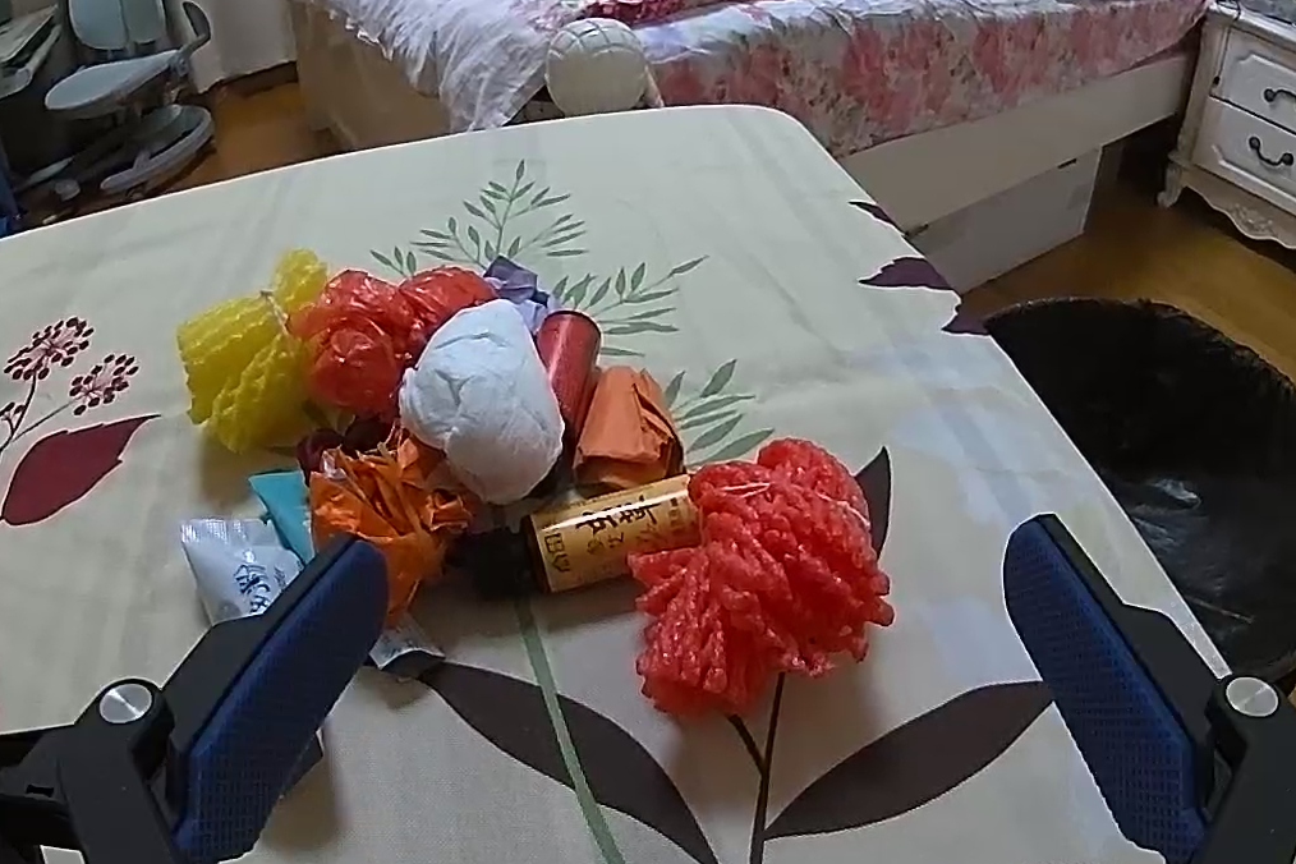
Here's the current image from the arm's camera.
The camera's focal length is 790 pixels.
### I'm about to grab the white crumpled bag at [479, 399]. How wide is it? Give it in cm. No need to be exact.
5 cm

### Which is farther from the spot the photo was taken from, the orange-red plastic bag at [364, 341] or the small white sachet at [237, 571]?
the orange-red plastic bag

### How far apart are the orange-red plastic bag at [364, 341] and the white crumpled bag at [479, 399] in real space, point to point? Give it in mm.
56 mm

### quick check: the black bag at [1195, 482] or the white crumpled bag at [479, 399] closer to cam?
the white crumpled bag

